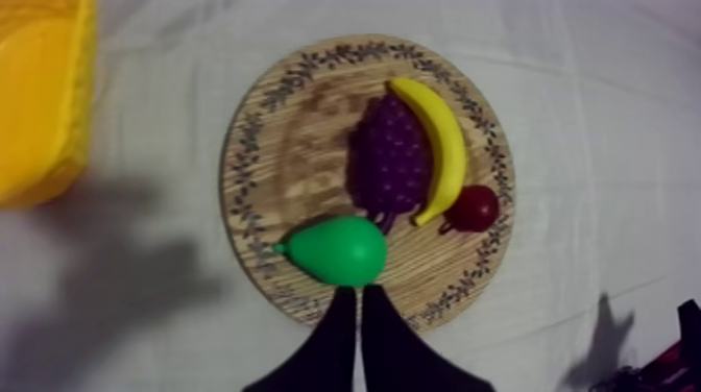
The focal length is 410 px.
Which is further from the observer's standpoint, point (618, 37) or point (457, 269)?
point (618, 37)

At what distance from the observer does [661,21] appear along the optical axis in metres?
0.676

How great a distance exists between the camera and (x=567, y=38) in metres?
0.554

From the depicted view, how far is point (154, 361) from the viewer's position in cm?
33.9

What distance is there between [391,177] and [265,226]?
130mm

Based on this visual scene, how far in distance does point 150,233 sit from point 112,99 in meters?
0.147

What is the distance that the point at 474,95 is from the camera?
1.498 feet

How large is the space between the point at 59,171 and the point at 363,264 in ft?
0.907

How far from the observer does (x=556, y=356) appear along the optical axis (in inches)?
18.18

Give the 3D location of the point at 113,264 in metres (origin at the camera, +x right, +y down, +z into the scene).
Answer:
(-0.231, 0.063, 0.341)

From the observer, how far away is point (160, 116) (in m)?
0.371

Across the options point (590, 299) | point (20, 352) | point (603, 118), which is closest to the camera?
point (20, 352)

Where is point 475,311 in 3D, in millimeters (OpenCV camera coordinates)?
(144, 128, 436)

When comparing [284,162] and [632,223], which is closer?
[284,162]

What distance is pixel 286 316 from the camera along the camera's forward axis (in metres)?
0.383

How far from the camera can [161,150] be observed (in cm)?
36.8

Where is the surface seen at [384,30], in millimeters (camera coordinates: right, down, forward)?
(41, -204, 456)

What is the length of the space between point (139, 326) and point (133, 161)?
163mm

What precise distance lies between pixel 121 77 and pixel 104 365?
296 millimetres

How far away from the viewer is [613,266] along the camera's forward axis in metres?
0.510

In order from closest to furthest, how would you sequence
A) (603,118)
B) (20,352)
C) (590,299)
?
(20,352)
(590,299)
(603,118)

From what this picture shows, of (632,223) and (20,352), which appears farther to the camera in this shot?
(632,223)

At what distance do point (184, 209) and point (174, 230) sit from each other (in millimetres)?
23
